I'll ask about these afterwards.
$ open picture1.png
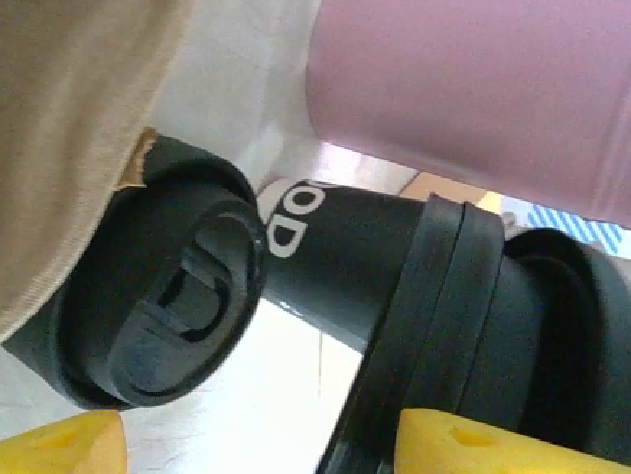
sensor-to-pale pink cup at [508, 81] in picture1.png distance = 238 millimeters
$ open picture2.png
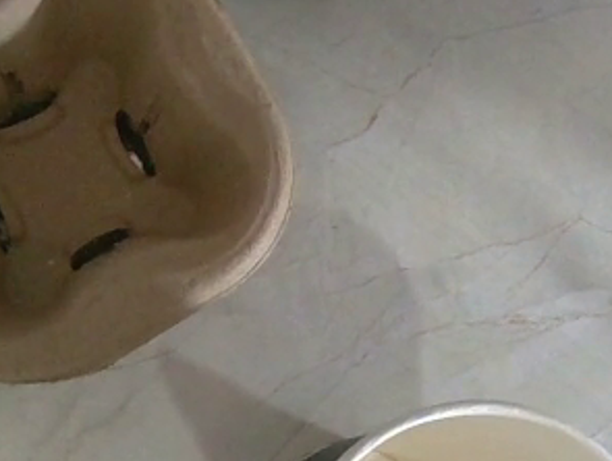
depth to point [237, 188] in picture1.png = 191 millimeters
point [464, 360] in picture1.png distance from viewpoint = 112 millimeters
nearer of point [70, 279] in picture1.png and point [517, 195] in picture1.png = Point [70, 279] in picture1.png
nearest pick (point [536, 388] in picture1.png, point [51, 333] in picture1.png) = Point [536, 388] in picture1.png
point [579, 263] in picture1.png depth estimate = 121 millimeters
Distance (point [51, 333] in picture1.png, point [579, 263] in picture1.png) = 127 millimeters
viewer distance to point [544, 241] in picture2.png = 310 millimeters
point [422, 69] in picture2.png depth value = 314 millimeters
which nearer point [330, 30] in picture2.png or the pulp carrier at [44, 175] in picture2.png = The pulp carrier at [44, 175] in picture2.png
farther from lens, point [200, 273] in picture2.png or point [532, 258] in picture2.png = Point [532, 258] in picture2.png
